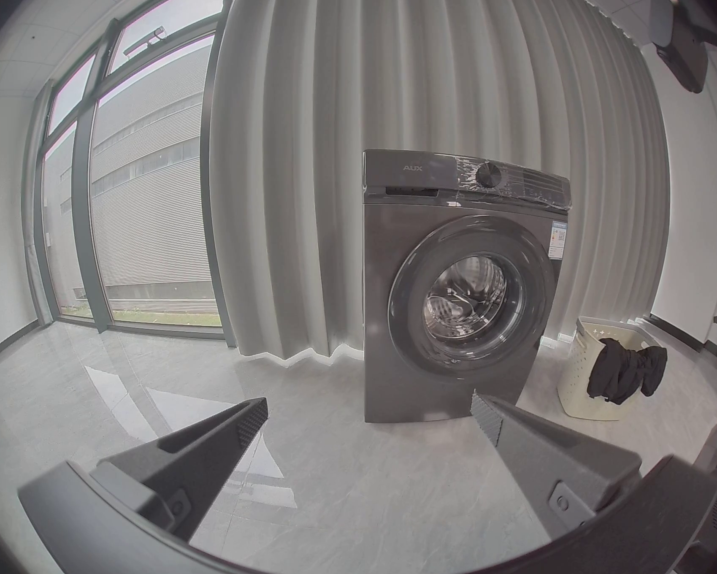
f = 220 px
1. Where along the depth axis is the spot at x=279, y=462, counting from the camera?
0.553 m
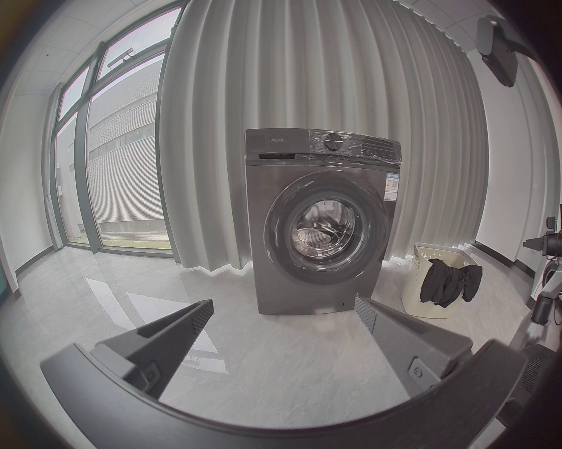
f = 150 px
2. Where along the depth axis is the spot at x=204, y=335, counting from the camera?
0.585 m
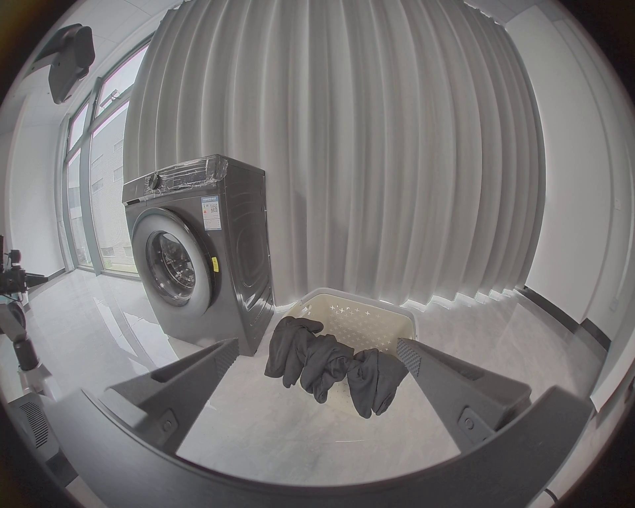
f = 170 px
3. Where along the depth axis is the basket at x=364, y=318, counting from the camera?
0.607 m
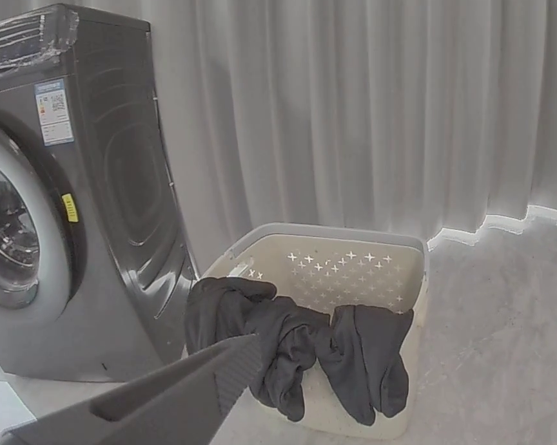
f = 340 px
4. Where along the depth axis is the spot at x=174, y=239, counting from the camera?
1.035 m
